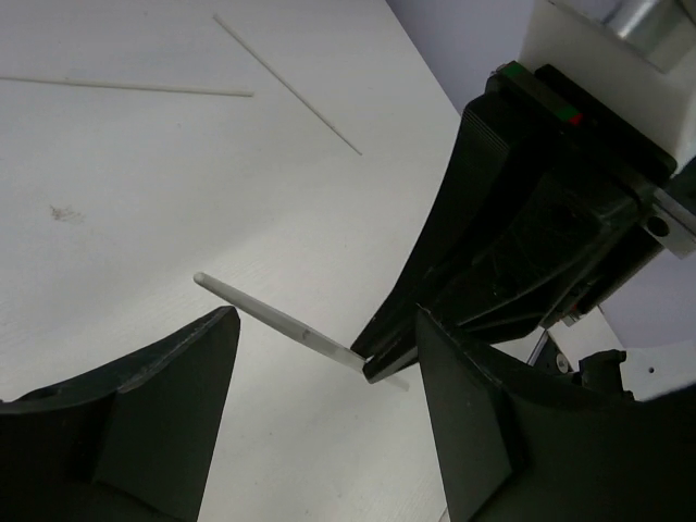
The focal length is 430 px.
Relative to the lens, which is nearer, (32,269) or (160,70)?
(32,269)

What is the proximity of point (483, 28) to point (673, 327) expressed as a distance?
23.52 inches

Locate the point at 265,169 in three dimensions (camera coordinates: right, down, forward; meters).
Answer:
(-0.083, -0.106, 0.455)

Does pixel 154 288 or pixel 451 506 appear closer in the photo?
pixel 451 506

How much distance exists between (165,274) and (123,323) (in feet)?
0.17

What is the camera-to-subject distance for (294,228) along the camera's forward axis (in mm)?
451

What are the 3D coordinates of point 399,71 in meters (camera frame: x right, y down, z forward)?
(0.089, -0.311, 0.669)

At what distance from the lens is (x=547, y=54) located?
124 mm

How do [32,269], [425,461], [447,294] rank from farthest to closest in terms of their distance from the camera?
[425,461], [32,269], [447,294]

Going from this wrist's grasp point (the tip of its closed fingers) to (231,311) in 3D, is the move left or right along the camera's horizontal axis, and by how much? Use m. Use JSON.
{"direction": "left", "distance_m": 0.031}

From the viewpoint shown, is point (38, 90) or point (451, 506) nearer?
point (451, 506)

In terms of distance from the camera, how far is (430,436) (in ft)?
1.53

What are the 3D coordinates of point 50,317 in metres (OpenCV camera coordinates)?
(-0.210, 0.035, 0.302)

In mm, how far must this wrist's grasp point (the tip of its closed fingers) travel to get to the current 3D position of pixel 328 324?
290

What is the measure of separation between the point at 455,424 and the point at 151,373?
69 millimetres

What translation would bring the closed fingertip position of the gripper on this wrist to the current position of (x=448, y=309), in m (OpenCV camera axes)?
(0.044, -0.002, 0.007)

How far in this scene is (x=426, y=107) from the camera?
678 mm

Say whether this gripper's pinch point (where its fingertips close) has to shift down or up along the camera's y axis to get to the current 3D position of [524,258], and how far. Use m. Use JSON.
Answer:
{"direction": "up", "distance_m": 0.020}

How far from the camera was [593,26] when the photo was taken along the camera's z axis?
0.11 meters

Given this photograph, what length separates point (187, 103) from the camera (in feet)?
1.39

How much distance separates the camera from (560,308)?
0.17 meters

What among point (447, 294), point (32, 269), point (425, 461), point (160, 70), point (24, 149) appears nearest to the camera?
point (447, 294)

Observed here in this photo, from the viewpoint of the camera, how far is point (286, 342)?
1.322ft

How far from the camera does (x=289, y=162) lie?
47.7cm

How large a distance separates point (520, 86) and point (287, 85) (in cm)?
44.6

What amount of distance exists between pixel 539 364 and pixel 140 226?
557 mm
